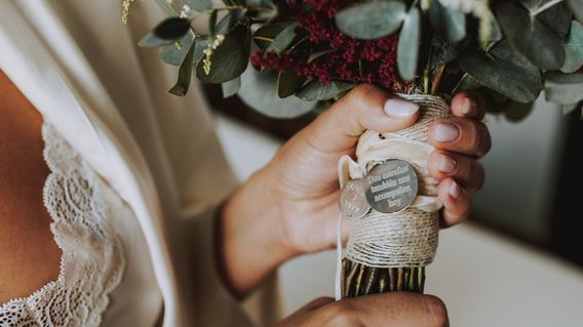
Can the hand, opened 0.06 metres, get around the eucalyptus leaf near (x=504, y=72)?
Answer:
yep
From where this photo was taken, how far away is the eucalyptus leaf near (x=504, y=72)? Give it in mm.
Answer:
approximately 614 millimetres
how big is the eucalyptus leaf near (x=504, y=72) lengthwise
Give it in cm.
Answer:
approximately 5 centimetres
